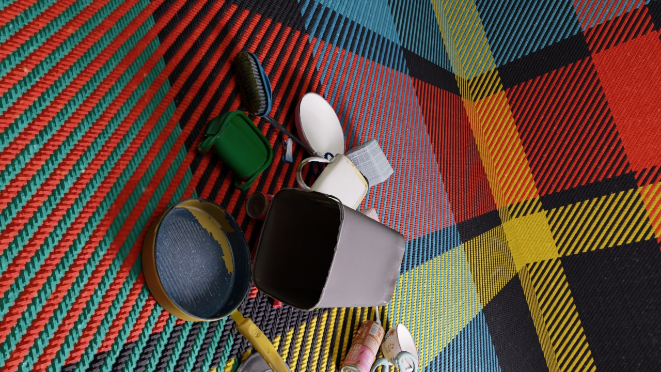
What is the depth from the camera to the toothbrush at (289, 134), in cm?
106.9
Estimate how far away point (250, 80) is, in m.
0.987
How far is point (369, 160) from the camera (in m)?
1.268
